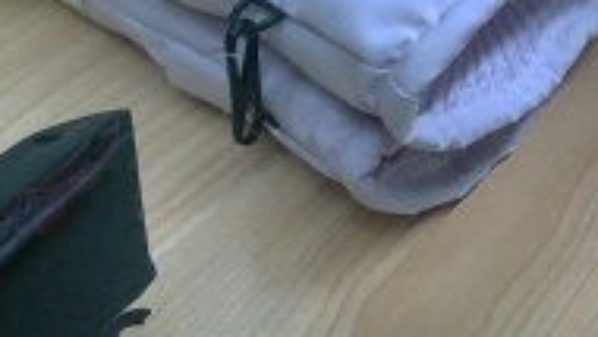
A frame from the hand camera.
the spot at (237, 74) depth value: 147 millimetres
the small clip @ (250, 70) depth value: 146 millimetres
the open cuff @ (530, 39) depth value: 157 millimetres
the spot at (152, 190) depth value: 168 millimetres
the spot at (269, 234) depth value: 157 millimetres
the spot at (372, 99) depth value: 131 millimetres
